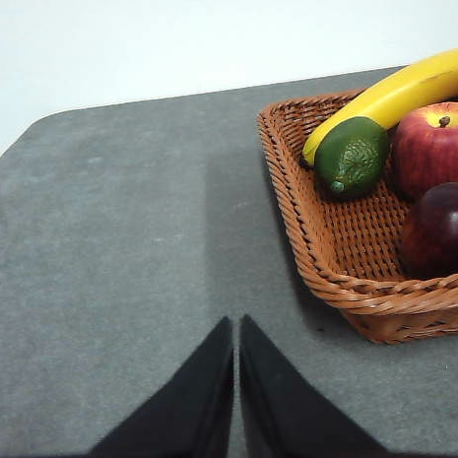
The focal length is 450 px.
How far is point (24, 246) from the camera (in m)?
0.384
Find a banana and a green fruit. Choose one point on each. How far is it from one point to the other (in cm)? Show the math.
Banana: at (456, 71), depth ≈ 37.3 cm
Green fruit: at (351, 157), depth ≈ 34.1 cm
Difference across the image ≈ 12.2 cm
Depth difference = 37.3 - 34.1 = 3.2 cm
Straight-line distance = √(difference across the image² + depth difference²) = √(12.2² + 3.2²) = 12.6 cm
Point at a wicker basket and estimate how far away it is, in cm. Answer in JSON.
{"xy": [344, 241], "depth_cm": 32.4}
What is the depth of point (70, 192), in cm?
46.0
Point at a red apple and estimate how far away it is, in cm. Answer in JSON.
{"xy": [442, 140], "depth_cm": 31.1}
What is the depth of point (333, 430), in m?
0.071
